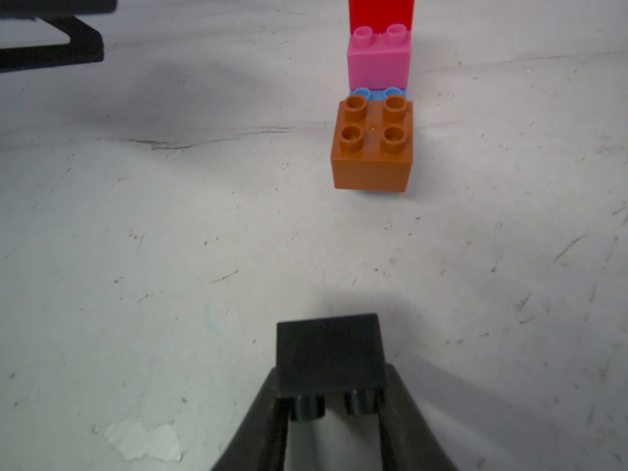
Which one is closer to the lens, the point at 466,55 or the orange-brown brick, in this image?
Answer:
the orange-brown brick
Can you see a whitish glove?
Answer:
no
how far apart the point at 433,105 and the black brick located at 329,350
Roughly is fine. Don't use digits.
Answer:
fifteen centimetres
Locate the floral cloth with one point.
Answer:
not in view
